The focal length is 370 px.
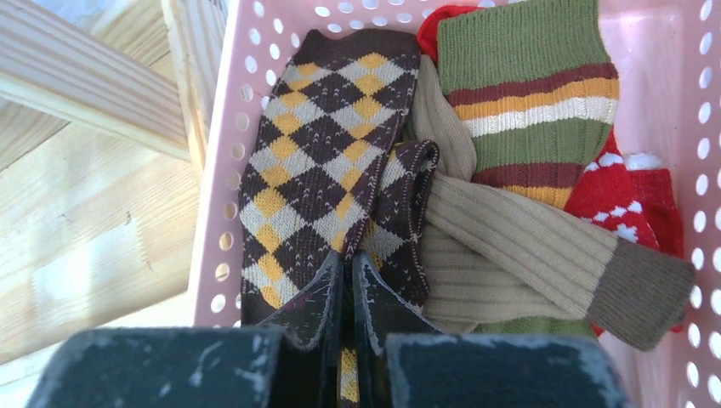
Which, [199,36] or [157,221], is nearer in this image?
[199,36]

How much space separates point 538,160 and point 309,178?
0.330 feet

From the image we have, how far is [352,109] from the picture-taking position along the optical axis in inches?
7.27

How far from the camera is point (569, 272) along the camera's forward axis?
137 mm

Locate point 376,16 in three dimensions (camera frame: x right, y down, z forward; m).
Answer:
(0.009, -0.107, 0.206)

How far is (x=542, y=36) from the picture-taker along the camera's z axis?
17.1 cm

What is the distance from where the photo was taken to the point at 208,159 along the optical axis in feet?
0.56

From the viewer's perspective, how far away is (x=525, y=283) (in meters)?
0.14

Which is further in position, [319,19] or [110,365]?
[319,19]

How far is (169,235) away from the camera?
282 mm

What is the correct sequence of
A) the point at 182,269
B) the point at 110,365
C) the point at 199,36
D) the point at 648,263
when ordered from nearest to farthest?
the point at 110,365, the point at 648,263, the point at 199,36, the point at 182,269

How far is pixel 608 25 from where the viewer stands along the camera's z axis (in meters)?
0.18

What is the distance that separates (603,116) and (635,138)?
3.0cm

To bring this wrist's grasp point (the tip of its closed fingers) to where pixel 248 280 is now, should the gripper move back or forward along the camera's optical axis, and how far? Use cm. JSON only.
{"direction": "forward", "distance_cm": 2.3}

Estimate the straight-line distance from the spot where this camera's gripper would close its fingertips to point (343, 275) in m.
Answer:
0.03

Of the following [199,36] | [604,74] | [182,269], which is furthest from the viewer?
[182,269]

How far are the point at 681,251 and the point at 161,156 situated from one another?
1.097ft

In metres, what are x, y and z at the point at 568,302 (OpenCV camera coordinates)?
(0.076, 0.035, 0.134)

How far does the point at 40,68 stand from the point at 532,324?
231 millimetres

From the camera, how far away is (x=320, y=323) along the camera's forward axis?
7.7cm

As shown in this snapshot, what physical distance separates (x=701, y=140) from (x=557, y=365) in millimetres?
171

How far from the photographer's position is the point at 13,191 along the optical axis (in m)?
0.37

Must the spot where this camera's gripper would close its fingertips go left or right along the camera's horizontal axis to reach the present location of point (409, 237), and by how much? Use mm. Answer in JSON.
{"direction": "right", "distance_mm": 24}

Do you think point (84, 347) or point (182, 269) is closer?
point (84, 347)

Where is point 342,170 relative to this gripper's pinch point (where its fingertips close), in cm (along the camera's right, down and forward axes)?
(-0.5, -3.7, 2.4)

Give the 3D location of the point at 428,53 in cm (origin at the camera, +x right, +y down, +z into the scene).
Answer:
(3.8, -8.5, 20.3)

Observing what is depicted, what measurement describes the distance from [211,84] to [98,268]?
0.647ft
